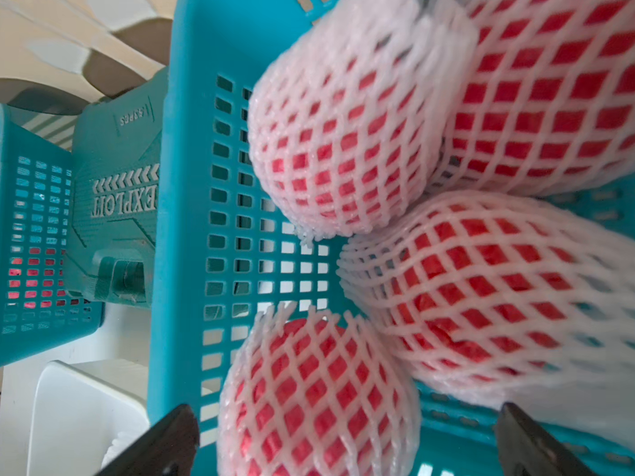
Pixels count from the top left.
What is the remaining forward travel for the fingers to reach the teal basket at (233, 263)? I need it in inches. 2.7 inches.
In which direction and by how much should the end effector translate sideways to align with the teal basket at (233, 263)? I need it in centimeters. Left: 5.4 centimeters.
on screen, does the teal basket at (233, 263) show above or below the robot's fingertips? Above.
